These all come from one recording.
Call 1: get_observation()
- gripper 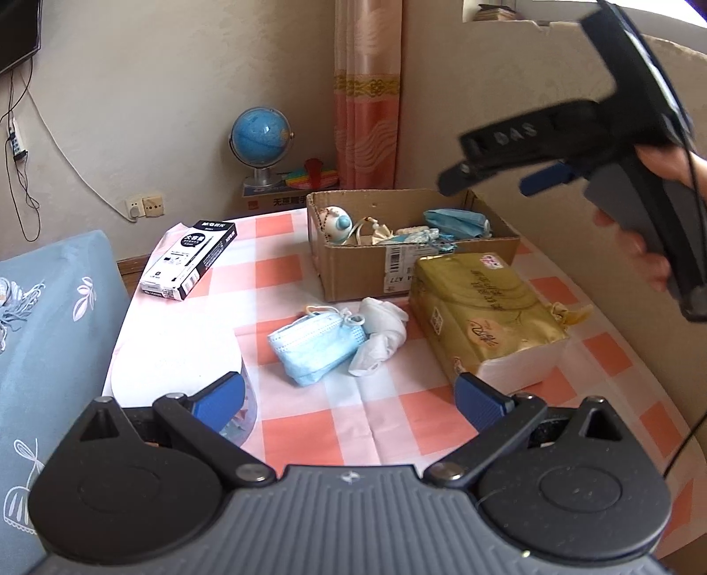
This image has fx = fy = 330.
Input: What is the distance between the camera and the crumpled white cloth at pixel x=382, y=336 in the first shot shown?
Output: approx. 265 millimetres
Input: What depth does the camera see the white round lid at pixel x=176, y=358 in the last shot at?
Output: approx. 195 millimetres
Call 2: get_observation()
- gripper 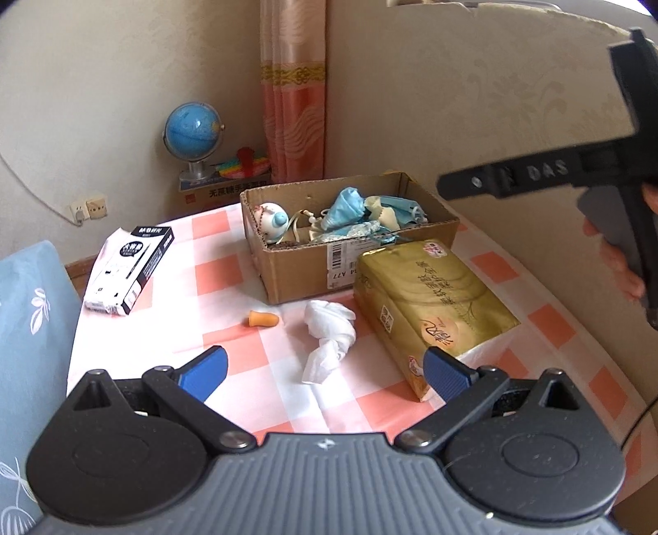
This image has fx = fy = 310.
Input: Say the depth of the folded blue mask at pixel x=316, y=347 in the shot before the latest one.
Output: approx. 258 millimetres
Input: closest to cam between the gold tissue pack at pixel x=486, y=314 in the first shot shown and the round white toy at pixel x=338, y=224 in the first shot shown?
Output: the gold tissue pack
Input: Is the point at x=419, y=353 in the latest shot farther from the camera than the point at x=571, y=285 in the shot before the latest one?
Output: no
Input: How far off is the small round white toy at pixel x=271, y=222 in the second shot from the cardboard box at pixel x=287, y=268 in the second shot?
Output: approx. 85 millimetres
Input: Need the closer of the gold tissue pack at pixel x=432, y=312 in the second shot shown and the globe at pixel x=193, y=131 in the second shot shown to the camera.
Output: the gold tissue pack
